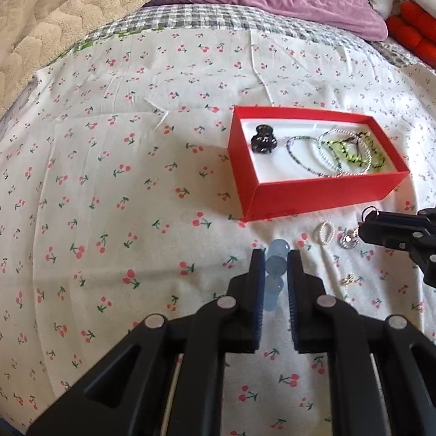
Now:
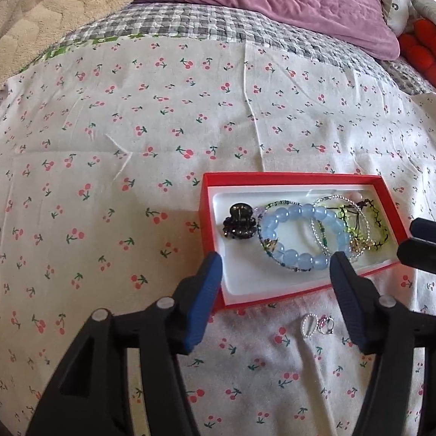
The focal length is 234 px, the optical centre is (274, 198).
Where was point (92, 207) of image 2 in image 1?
[138, 148]
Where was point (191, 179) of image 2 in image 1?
[219, 126]
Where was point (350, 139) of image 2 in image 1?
[346, 99]
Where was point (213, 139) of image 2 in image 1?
[233, 100]
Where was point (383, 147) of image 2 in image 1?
[376, 107]
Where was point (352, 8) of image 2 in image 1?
out of view
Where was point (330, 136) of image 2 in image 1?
[329, 95]
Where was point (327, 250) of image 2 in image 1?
[335, 168]
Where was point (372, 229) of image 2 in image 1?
[370, 154]
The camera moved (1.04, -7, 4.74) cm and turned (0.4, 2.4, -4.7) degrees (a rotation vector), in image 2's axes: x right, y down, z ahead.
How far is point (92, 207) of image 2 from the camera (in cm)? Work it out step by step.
In image 1: (138, 148)
Lens distortion: too large to triangulate
Estimated depth ≈ 15.4 cm
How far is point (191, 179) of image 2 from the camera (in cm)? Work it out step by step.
In image 1: (219, 126)
Lens distortion: too large to triangulate
Estimated depth ≈ 20.8 cm
